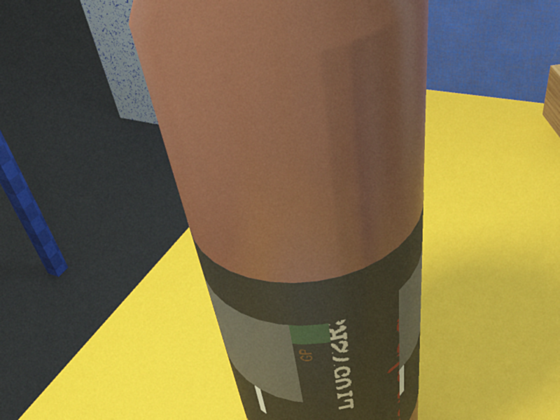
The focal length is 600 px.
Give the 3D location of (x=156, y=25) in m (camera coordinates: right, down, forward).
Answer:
(-0.032, -0.048, 0.155)

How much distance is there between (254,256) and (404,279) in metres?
0.058

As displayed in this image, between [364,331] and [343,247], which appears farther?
[364,331]

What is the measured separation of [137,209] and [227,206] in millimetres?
1701

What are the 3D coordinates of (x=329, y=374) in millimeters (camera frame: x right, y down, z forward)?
(18, 61, 223)

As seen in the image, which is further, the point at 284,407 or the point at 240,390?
the point at 240,390

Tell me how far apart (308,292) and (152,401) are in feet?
0.635

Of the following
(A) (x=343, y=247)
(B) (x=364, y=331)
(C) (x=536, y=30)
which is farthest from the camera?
(C) (x=536, y=30)

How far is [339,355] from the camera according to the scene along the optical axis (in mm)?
217

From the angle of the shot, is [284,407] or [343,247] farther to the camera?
[284,407]

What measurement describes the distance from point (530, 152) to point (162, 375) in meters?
0.332

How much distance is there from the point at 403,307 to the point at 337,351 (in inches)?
1.16

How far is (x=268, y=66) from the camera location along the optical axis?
14.5 cm

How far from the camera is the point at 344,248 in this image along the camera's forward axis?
0.186 m

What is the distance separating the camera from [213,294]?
225mm

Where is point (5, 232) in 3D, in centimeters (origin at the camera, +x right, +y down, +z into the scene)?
(-83.5, 6.9, 182.6)

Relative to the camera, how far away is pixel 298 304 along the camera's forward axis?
19.9cm

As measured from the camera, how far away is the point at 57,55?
285.1 centimetres

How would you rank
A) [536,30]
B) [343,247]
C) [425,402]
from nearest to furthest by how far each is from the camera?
[343,247] → [425,402] → [536,30]

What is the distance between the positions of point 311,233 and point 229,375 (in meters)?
0.202

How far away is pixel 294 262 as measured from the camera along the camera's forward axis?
0.187 meters

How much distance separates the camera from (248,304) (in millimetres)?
208

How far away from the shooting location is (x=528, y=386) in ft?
1.067
